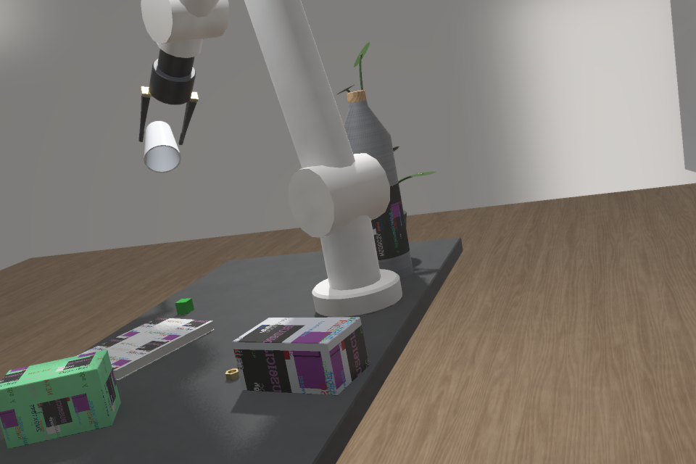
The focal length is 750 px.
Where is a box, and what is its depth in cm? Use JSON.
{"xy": [301, 355], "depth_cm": 83.6}
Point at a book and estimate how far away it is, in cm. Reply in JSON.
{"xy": [151, 343], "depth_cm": 108.9}
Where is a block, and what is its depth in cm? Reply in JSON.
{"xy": [184, 306], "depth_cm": 125.9}
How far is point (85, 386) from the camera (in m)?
0.845
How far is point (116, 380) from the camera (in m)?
1.004
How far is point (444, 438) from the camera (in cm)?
228.8
